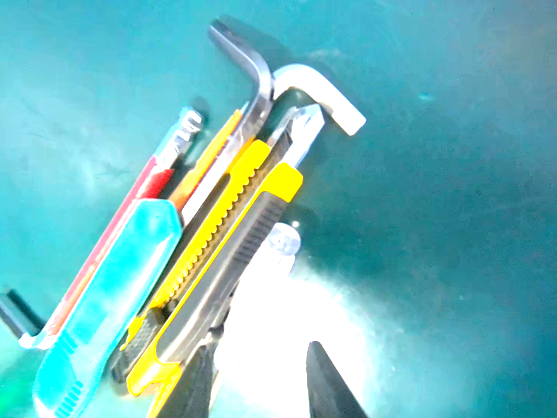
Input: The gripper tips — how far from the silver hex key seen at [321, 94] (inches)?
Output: around 4.0in
